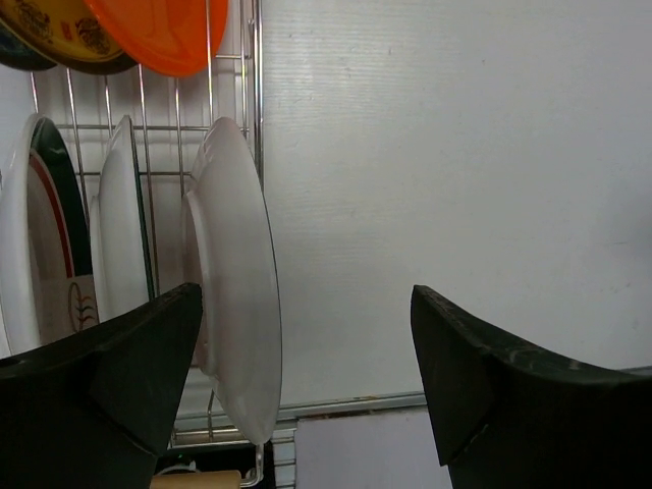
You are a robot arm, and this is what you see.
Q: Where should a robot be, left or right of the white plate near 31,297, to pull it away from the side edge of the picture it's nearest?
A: right
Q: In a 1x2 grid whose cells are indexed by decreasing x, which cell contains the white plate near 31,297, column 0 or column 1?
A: column 1
